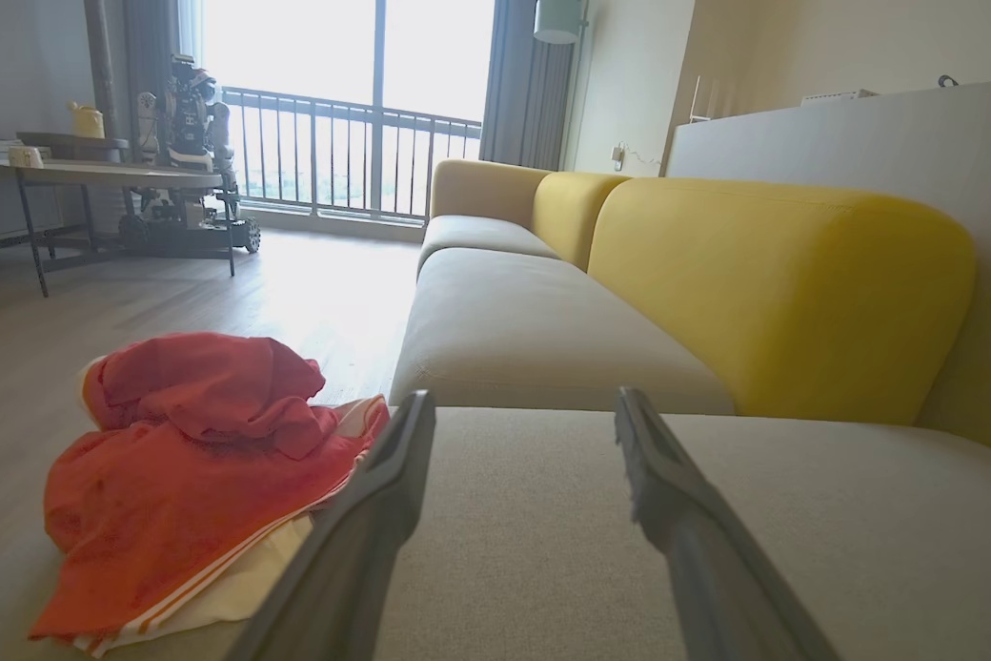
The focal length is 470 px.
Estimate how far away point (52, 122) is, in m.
2.298
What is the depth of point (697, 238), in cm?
99.3
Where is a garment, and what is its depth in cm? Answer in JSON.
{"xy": [211, 459], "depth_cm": 29.4}
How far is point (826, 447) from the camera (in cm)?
51.5
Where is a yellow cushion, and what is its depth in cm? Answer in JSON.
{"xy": [803, 279], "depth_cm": 71.0}
